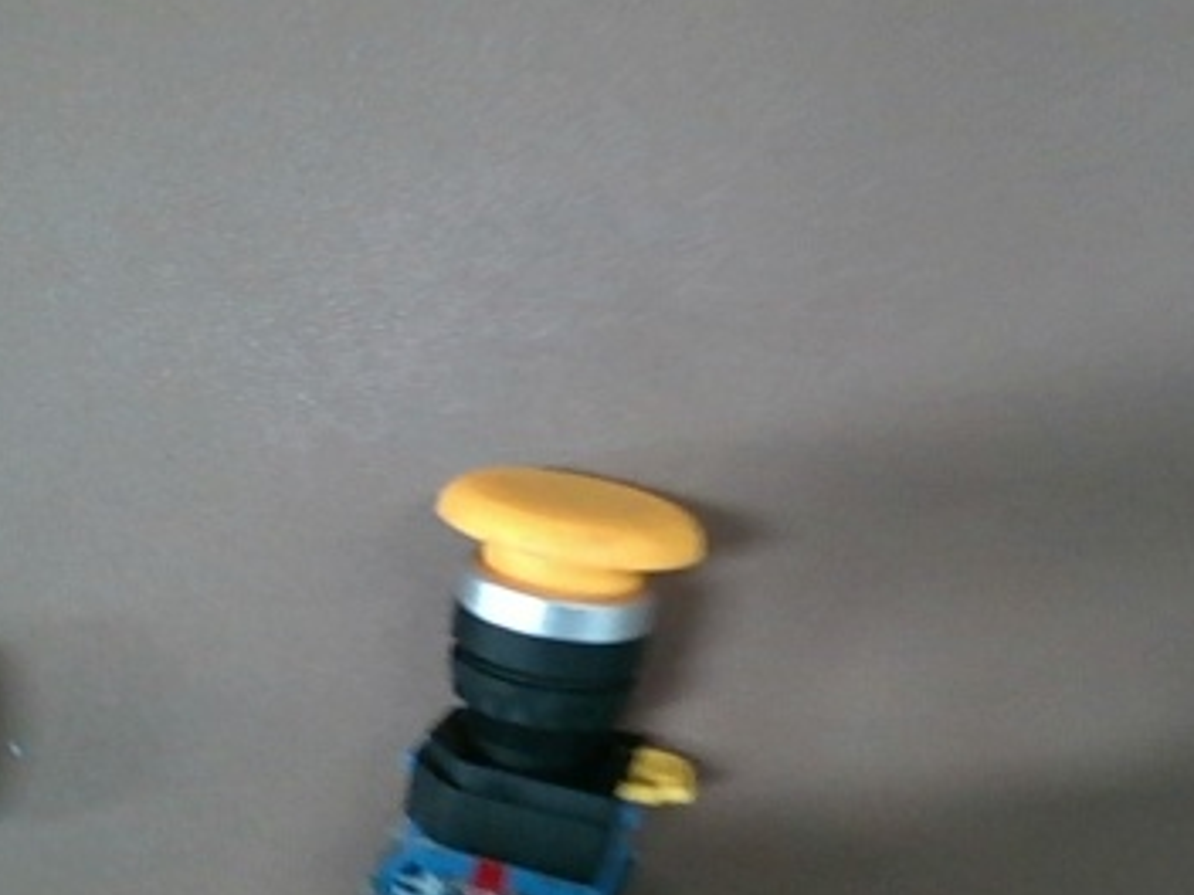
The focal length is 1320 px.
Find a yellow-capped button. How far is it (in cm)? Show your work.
Position in the image: (561, 533)
Edges: (443, 517), (705, 554)
Apparent span = √((705 - 443)² + (554 - 517)²) = 265 px
True span ≈ 3.8 cm
Depth = focal length · true span / apparent span = 1320 · 3.8 / 265 = 18.9 cm
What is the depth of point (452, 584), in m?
0.220
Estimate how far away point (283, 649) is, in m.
0.227
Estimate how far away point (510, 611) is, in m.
0.187
